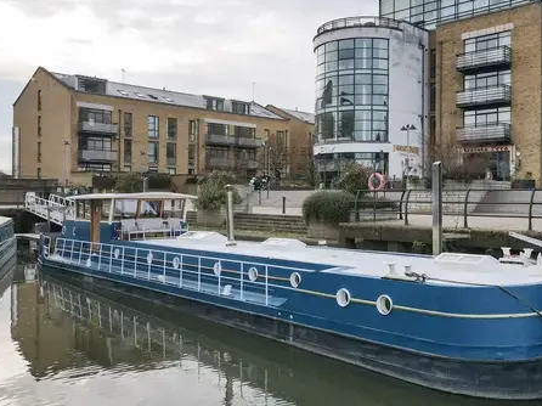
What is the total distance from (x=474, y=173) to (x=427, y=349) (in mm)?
21139

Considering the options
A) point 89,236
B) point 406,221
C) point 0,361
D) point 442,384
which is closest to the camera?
point 442,384

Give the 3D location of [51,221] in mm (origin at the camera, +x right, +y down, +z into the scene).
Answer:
(-11425, 974, 31030)

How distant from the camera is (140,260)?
54.1 feet

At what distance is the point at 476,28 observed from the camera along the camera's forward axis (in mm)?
36714

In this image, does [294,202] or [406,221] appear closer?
[406,221]

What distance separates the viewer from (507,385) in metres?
8.01

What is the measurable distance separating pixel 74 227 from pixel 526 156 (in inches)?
1039

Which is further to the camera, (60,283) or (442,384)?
(60,283)

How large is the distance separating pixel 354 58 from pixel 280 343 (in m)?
30.2

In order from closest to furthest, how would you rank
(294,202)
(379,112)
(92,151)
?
(294,202) < (379,112) < (92,151)

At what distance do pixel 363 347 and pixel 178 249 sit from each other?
7.11 meters

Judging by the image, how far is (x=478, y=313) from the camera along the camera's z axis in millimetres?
8026

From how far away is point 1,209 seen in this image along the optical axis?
32.0 meters

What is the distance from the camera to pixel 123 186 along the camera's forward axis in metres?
36.9

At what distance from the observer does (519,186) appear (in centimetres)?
3072

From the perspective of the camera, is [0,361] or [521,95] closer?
[0,361]

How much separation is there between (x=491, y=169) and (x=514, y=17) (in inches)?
373

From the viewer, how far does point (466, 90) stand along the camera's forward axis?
37.3 metres

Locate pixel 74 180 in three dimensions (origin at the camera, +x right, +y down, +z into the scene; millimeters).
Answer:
(-17071, -1972, 51670)

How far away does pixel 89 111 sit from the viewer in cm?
5251

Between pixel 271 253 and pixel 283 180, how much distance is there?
38468 millimetres

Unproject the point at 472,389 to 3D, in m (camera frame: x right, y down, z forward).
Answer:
(2.84, 2.63, 8.19)
